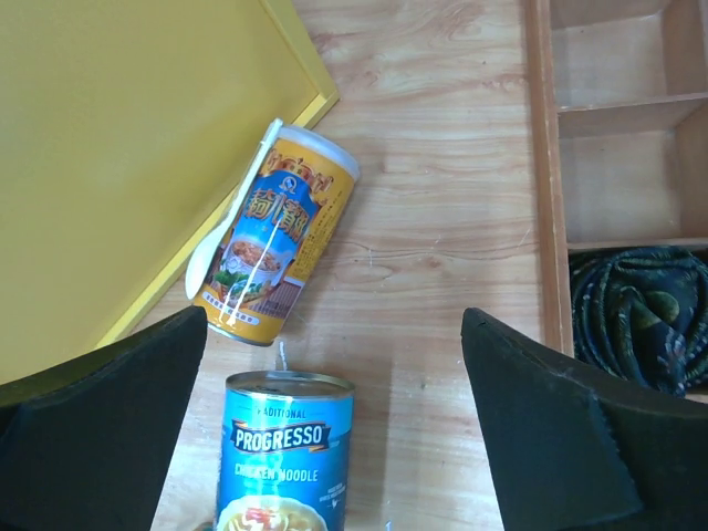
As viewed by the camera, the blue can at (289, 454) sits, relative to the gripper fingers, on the left.
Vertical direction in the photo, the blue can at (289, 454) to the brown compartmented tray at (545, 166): up.
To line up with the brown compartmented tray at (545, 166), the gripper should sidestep right.
